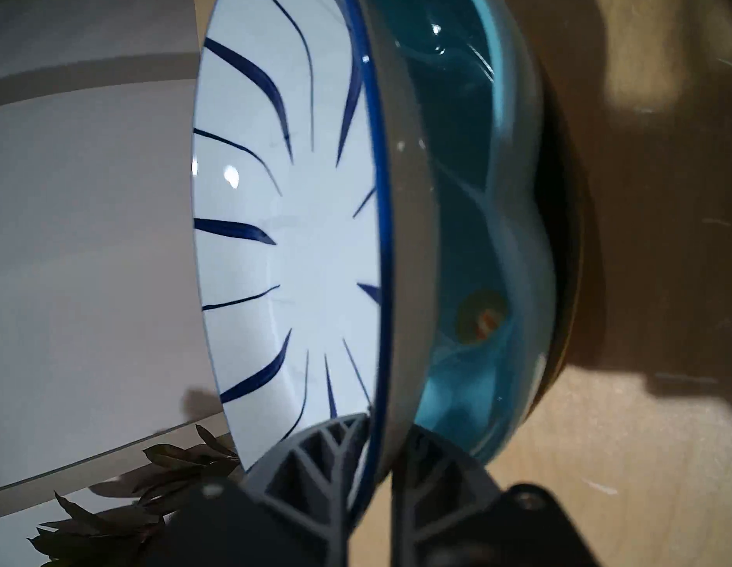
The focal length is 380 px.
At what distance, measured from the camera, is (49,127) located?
100.6 cm

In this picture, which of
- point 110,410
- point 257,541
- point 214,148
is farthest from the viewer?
point 110,410

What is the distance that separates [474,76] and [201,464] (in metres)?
1.590

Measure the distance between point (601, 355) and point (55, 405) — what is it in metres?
1.756

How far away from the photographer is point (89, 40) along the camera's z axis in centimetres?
116.7

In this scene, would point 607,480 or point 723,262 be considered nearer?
point 723,262

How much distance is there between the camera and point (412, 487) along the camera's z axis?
0.073 m

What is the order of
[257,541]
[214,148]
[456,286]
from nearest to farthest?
[257,541], [456,286], [214,148]

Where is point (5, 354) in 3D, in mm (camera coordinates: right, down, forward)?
(-1295, 235, 1148)

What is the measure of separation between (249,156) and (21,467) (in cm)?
181.3

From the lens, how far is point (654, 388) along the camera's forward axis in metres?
0.096

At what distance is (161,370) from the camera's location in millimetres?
1479

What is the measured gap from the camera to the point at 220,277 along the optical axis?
0.210 m

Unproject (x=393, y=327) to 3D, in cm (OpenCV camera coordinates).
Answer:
(0.5, 0.8, 7.0)

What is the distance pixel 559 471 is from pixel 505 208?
0.109 metres

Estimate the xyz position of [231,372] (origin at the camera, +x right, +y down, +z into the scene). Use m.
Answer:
(-0.075, 0.049, 0.205)

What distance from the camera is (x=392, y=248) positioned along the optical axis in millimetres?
68

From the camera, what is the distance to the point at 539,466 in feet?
0.451

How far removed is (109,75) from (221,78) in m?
1.510

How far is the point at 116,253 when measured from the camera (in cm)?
133.5

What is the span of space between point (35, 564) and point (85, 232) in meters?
1.285

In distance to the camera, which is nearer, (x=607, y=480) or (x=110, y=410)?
(x=607, y=480)
